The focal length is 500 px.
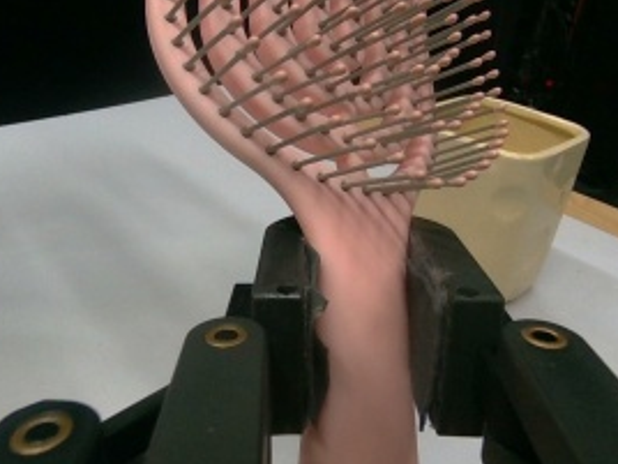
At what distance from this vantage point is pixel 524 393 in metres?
0.06

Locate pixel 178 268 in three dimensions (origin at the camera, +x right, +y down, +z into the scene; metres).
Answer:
(-0.086, 0.025, 0.332)

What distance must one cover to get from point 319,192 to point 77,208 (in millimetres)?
355

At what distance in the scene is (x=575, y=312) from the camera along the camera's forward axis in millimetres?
315

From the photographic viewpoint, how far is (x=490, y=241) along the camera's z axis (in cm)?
26.8

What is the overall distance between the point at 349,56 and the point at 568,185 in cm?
24.3

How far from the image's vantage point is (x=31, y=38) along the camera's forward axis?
643mm

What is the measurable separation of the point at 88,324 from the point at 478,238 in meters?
0.22

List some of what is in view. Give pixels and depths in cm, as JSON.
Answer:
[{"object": "cream square cup", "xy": [510, 188], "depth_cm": 25.1}, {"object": "pink hairbrush", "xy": [337, 84], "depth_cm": 8.3}]

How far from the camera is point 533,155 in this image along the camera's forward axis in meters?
0.24

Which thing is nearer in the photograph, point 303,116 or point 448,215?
point 303,116

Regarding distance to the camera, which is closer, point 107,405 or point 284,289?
point 284,289

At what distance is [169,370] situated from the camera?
0.26 m

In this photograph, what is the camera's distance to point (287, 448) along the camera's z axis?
0.734 feet

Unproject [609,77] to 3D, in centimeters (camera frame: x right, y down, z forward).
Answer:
(98.5, -50.6, 163.6)

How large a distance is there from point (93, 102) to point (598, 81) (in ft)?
5.34

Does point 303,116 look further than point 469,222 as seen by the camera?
No

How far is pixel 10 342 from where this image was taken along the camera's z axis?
268mm
